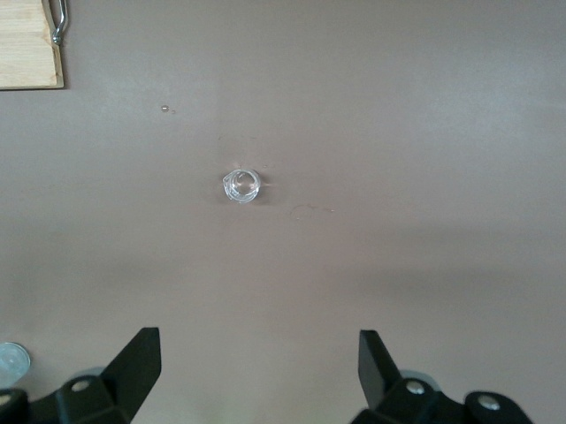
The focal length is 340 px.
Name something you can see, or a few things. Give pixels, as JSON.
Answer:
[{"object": "small clear glass", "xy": [240, 185]}]

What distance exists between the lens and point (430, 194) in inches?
21.38

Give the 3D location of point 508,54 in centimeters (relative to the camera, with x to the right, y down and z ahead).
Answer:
(33.0, -23.6, 50.3)

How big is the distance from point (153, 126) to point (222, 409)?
511mm

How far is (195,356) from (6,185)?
16.67 inches

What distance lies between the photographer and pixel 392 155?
1.751ft

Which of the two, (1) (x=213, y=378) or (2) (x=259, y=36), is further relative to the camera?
(1) (x=213, y=378)

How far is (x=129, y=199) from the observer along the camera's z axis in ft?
1.82

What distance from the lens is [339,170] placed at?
21.24 inches

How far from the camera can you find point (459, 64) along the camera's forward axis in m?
0.51

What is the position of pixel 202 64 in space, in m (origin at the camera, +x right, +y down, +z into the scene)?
(-0.125, -0.227, 0.516)

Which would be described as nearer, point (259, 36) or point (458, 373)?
point (259, 36)

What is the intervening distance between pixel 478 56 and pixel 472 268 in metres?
0.33

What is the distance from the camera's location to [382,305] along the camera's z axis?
0.58 meters

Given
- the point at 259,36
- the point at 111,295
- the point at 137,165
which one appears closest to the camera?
the point at 259,36

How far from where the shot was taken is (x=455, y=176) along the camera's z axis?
53.7cm

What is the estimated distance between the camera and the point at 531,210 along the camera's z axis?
21.40 inches

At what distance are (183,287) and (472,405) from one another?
0.54 metres
